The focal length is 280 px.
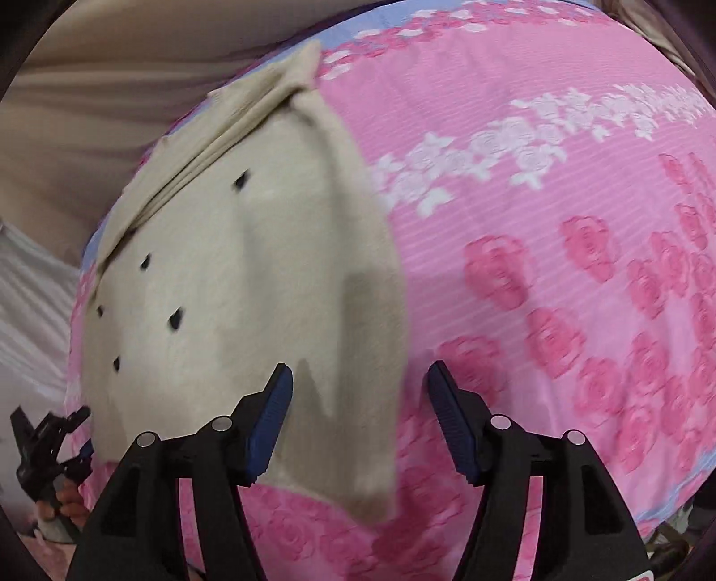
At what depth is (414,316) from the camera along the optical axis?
0.13m

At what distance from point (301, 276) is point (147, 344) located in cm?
18.0

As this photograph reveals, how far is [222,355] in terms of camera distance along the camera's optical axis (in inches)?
6.09

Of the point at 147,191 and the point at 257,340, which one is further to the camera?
the point at 147,191

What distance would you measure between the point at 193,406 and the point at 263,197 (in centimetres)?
15.5

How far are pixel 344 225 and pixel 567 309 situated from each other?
121 mm

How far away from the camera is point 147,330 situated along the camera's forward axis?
0.20m

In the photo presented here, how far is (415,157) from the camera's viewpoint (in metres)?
0.16

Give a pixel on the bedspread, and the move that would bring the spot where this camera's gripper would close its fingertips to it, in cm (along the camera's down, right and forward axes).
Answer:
(559, 267), offset (-5.2, 9.5, -2.2)

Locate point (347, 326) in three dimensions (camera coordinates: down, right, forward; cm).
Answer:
(1.2, -0.6, 12.7)

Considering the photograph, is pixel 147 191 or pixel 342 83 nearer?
pixel 342 83

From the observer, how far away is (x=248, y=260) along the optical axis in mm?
168

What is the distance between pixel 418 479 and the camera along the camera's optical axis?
4.29 inches

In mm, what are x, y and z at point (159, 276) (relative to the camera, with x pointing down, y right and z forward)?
(-23, -194, 218)

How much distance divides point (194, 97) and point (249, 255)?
592 mm

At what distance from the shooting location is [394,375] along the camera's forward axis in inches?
4.55

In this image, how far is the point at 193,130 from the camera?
323mm

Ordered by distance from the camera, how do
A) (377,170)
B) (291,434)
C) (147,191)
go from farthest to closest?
(147,191)
(377,170)
(291,434)
